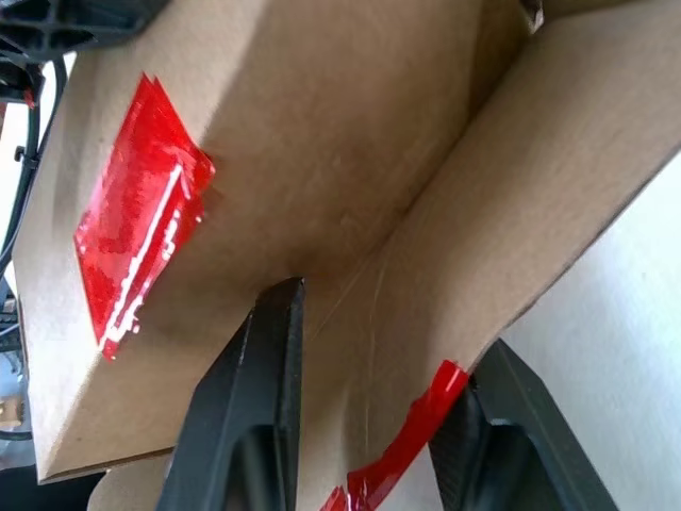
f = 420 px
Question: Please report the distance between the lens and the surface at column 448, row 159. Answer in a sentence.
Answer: In this image, the depth of the surface at column 448, row 159 is roughly 7.8cm.

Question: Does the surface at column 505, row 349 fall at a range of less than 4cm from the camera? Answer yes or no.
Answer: No.

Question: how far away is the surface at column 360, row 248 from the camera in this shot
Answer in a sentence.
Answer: The surface at column 360, row 248 is at a depth of 9.6cm.

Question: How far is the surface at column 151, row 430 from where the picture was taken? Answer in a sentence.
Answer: From the viewpoint of this photo, the surface at column 151, row 430 is 9.9cm away.

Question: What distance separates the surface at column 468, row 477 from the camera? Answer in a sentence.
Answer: The range from the camera to the surface at column 468, row 477 is 6.2cm.

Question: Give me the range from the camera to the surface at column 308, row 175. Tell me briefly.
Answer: The surface at column 308, row 175 sits 7.6cm from the camera.

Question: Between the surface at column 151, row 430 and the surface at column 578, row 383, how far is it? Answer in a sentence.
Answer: The distance of the surface at column 578, row 383 from the surface at column 151, row 430 is about 10.0cm.

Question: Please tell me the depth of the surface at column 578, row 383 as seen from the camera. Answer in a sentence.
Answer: From where the picture was taken, the surface at column 578, row 383 is about 9.4cm away.

